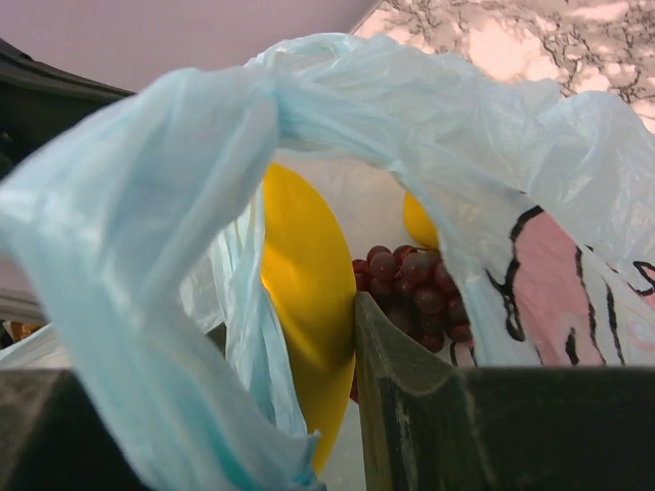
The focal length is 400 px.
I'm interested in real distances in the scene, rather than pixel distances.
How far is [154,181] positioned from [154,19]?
1.561 feet

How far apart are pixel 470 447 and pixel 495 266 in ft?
0.510

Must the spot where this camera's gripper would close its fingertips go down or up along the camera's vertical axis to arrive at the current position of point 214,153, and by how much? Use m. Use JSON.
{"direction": "up", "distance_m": 0.041}

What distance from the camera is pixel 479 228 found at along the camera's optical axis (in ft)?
0.599

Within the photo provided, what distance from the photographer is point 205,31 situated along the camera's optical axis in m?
0.484

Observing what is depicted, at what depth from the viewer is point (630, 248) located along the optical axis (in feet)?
0.815

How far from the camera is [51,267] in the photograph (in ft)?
0.215

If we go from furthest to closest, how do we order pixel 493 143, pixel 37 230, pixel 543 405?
pixel 493 143, pixel 37 230, pixel 543 405

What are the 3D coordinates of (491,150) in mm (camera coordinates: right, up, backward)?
(88, 53, -218)

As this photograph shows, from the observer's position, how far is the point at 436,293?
0.891 feet

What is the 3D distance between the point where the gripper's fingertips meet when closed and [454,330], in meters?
0.157

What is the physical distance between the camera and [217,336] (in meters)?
0.100

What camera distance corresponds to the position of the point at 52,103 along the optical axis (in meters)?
0.185

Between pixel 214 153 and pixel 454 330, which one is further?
pixel 454 330

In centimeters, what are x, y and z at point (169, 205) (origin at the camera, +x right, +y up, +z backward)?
(-3.2, 0.9, -8.0)

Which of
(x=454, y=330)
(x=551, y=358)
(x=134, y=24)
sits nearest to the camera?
(x=551, y=358)

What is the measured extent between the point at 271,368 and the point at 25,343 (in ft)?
1.136

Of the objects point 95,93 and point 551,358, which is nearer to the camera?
point 551,358

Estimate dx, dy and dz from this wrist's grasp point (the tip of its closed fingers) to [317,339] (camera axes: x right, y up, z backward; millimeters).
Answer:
(2, -9, 24)

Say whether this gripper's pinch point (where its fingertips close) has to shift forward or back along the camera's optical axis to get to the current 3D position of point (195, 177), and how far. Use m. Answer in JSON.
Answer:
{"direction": "back", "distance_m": 0.062}

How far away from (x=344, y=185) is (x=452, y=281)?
0.641 ft

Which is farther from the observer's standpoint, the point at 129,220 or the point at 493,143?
the point at 493,143

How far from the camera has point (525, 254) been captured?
17.9 centimetres

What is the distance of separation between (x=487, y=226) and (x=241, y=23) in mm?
451

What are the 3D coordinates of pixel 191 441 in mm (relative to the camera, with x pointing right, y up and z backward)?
(-21, -30, -61)

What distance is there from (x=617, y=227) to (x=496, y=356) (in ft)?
0.478

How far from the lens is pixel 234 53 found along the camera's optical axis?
20.33 inches
